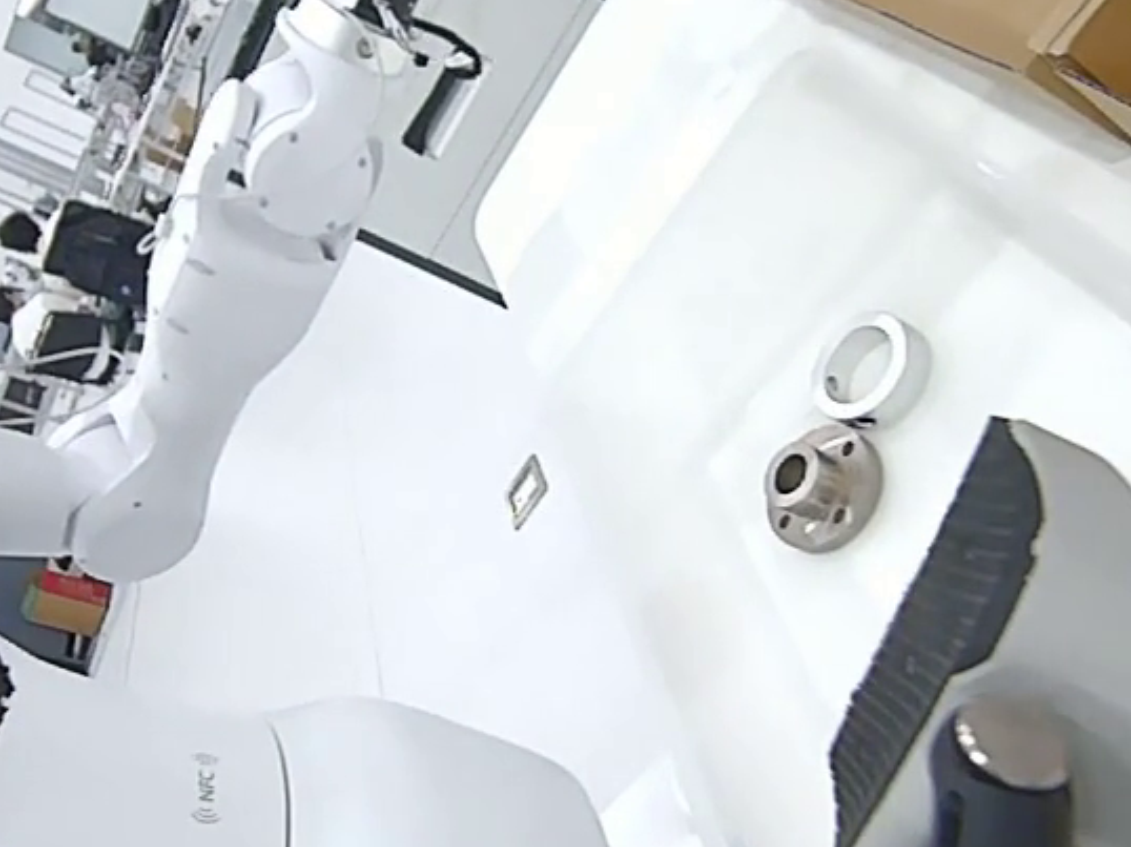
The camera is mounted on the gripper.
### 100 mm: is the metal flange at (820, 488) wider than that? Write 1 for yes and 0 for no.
0

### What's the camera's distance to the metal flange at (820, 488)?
around 41.3 cm

